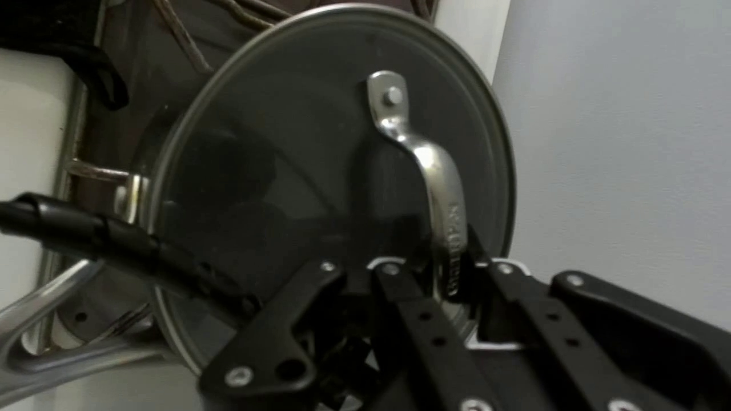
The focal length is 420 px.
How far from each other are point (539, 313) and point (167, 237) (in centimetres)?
11.4

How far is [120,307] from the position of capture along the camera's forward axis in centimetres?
24.1

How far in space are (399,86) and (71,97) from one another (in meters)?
0.17

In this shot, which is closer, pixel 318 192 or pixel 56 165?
pixel 318 192

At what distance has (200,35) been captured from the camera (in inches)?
10.01

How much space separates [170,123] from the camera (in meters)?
0.14

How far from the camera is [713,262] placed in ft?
0.82

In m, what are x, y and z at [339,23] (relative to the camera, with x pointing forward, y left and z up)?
(0.147, 0.010, 0.065)

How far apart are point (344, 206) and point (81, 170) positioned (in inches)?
5.14

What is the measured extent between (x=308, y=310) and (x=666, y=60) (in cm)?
30.6

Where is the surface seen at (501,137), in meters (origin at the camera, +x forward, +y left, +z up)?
(0.190, -0.060, 0.032)

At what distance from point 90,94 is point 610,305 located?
24.4 cm

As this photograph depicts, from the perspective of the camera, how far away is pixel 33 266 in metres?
0.21

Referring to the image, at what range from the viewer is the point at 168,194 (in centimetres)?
13.5

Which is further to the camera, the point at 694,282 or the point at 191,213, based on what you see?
the point at 694,282

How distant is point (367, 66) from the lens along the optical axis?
157mm

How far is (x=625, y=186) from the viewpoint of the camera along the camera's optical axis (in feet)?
0.96

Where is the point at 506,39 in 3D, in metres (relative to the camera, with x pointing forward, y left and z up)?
(0.376, -0.124, 0.151)

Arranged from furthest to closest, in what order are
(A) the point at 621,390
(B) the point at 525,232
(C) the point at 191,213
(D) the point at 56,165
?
(B) the point at 525,232
(D) the point at 56,165
(C) the point at 191,213
(A) the point at 621,390

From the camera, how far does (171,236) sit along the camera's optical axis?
13.9 centimetres

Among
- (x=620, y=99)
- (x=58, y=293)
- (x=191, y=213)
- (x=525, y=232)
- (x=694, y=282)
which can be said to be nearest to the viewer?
(x=58, y=293)

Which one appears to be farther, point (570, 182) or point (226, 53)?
point (570, 182)

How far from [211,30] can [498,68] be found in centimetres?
24.7
